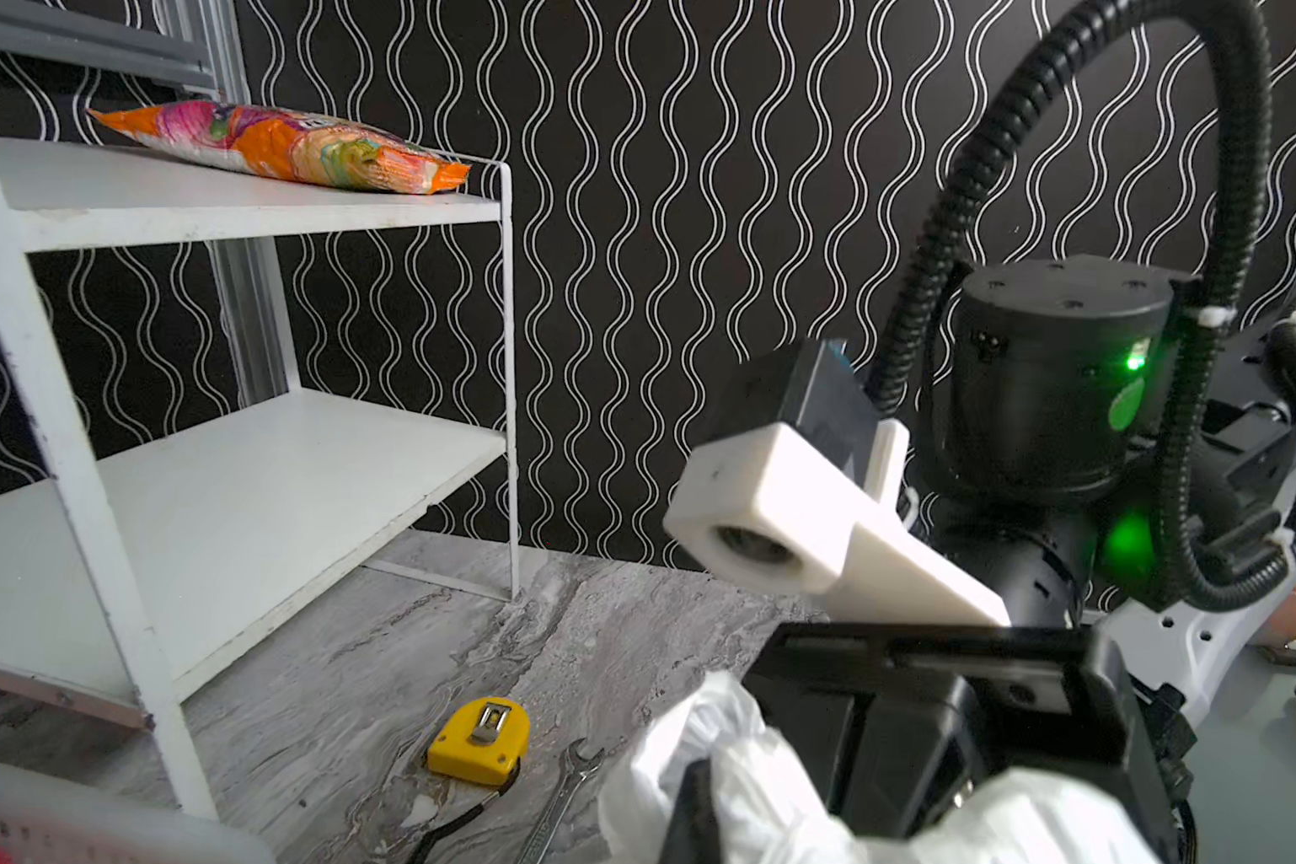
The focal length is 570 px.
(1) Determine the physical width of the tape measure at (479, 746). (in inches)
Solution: It's about 2.3 inches across.
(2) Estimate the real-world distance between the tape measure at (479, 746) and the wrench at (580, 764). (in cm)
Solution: Roughly 7.2 centimeters in a straight line.
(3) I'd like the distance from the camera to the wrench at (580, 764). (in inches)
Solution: About 16.3 inches from the camera.
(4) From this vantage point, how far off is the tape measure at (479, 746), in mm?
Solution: That's 388 millimeters.
